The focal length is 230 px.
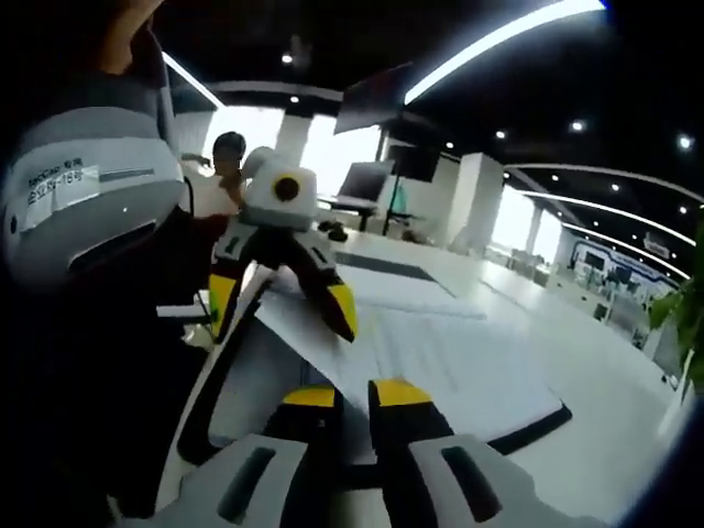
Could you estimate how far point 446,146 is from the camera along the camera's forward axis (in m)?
4.367

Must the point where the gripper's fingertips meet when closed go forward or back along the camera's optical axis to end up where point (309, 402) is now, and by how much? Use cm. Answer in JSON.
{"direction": "back", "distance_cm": 4.4}

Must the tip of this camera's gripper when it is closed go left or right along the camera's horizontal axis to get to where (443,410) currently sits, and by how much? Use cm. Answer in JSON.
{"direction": "right", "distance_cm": 5.4}

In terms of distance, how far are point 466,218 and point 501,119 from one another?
2.125 m

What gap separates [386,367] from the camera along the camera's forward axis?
0.183 meters

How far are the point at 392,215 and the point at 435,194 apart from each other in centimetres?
315.8

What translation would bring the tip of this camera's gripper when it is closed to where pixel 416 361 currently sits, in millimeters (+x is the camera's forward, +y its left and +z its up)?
(72, -45, -28)

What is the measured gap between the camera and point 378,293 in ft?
1.144

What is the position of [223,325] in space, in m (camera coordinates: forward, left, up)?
(0.134, 0.087, -0.036)

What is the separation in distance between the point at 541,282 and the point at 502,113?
8.450 feet

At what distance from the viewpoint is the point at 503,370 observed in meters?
0.203

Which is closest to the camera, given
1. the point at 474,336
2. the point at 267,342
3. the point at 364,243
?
the point at 267,342

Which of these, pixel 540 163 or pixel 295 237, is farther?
pixel 540 163

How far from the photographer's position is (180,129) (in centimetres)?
338.9

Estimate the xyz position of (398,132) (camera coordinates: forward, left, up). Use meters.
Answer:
(4.292, -0.926, 2.965)

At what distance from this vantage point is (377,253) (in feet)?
2.119

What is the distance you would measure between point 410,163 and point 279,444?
236.9 cm

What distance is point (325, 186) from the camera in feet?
14.750

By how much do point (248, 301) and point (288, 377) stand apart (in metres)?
0.120

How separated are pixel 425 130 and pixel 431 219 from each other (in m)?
1.973

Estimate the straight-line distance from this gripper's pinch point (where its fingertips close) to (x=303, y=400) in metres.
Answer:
0.054

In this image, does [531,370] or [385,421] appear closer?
[385,421]

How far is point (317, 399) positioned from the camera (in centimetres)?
8.6

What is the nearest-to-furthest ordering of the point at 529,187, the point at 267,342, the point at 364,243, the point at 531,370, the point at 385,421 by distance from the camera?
the point at 385,421 → the point at 267,342 → the point at 531,370 → the point at 364,243 → the point at 529,187

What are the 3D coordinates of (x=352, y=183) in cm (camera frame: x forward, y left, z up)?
(121.2, 1.6, 48.1)

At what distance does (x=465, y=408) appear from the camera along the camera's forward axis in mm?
145

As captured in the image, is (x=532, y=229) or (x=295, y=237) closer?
(x=295, y=237)
